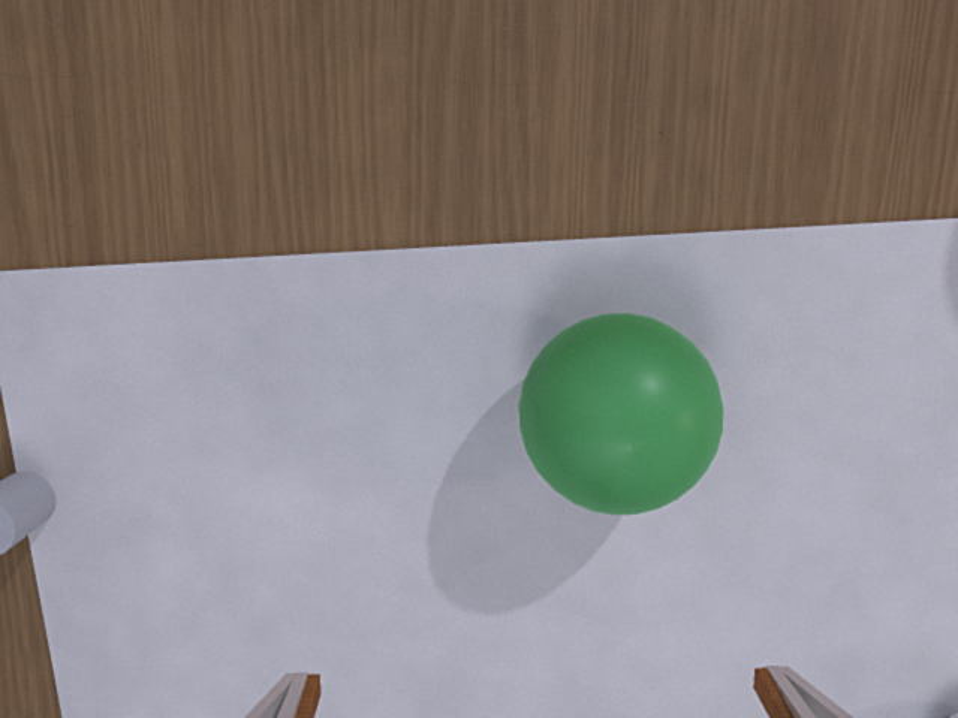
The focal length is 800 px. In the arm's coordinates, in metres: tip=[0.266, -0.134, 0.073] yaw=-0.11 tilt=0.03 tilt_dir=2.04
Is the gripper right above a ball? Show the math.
Ball: pixel (620, 413)
Spot straight below the gripper: (510, 416)
Gap right in the picture ≈ 0.030 m
Gap up in the picture ≈ 0.019 m
Picture right, in the arm's axes = (cos(yaw), sin(yaw)) = (cos(-0.11), sin(-0.11)) = (0.994, -0.110)
Picture up, in the arm's axes = (-sin(yaw), cos(yaw)) = (0.110, 0.994)
Move = gap right × picture right + gap up × picture up = 0.030 × (0.994, -0.110) + 0.019 × (0.110, 0.994) = (0.032, 0.016) m
Target = tip + move = (0.266, -0.134) + (0.032, 0.016) = (0.298, -0.118) m
Distance to move = √(0.032² + 0.016²) = 0.036 m
Lined up (within 0.02 m)? 0.036 ≥ 0.02, so no
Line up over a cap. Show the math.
Cap: pixel (23, 506)
Spot straight below the gripper: (510, 416)
Gap right in the picture ≈ -0.178 m
Gap up in the picture ≈ -0.027 m
Picture right, in the arm's axes = (cos(yaw), sin(yaw)) = (cos(-0.11), sin(-0.11)) = (0.994, -0.110)
Picture up, in the arm's axes = (-sin(yaw), cos(yaw)) = (0.110, 0.994)
Move = gap right × picture right + gap up × picture up = -0.178 × (0.994, -0.110) + (-0.027) × (0.110, 0.994) = (-0.180, -0.007) m
Target = tip + move = (0.266, -0.134) + (-0.180, -0.007) = (0.086, -0.141) m
Distance to move = √((-0.180)² + (-0.007)²) = 0.180 m
Lined up already (within 0.02 m)? 0.180 ≥ 0.02, so no
